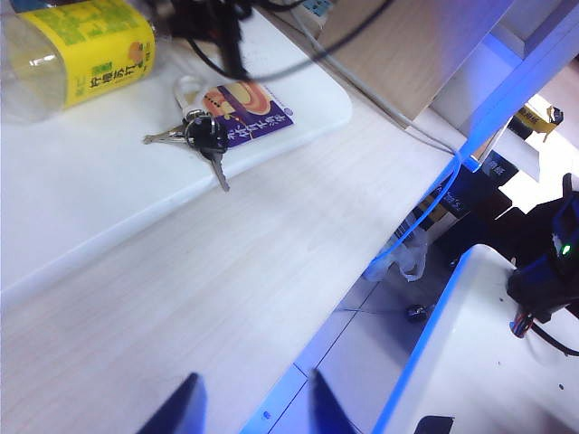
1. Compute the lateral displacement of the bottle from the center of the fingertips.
Left 5.7 inches
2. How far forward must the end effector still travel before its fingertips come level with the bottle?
8.9 inches
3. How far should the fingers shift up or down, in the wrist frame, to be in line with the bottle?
Up 1.7 inches
